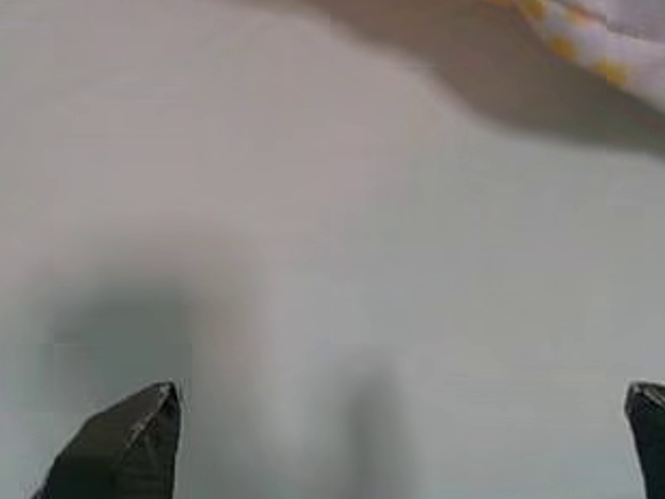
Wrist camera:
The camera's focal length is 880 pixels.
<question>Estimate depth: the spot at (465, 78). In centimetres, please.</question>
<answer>approximately 24.7 centimetres</answer>
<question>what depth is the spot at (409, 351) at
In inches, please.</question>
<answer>approximately 9.4 inches</answer>
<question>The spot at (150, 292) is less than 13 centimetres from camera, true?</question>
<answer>no</answer>
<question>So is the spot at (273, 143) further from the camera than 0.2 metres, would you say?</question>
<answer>yes</answer>
